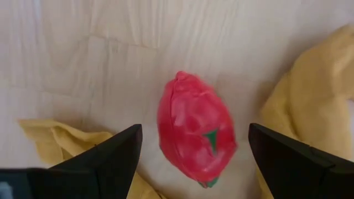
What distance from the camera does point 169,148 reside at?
0.101 metres

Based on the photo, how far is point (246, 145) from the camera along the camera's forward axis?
0.149 m

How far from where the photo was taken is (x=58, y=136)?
12.2 centimetres

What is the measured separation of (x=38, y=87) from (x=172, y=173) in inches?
4.66

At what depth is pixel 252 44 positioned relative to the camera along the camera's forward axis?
0.131 metres

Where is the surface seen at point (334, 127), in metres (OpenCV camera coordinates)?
(0.095, 0.016, 0.107)

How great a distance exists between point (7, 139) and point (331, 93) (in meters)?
0.216

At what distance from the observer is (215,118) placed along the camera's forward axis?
0.095 meters

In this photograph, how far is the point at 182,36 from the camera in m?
0.124

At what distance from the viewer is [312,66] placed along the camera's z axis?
113 millimetres

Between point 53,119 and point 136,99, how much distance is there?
6.0 centimetres

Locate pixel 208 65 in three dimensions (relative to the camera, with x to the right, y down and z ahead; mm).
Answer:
(23, -25, 131)

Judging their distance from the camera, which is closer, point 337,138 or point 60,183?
point 60,183

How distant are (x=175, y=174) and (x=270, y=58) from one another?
4.69 inches

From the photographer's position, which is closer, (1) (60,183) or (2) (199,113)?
(1) (60,183)

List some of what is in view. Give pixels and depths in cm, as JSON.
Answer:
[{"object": "red strawberry", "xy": [194, 132], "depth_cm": 9.4}, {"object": "cloth", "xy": [301, 88], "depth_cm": 11.5}]

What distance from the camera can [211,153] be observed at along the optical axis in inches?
3.77

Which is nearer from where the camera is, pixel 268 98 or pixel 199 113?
pixel 199 113
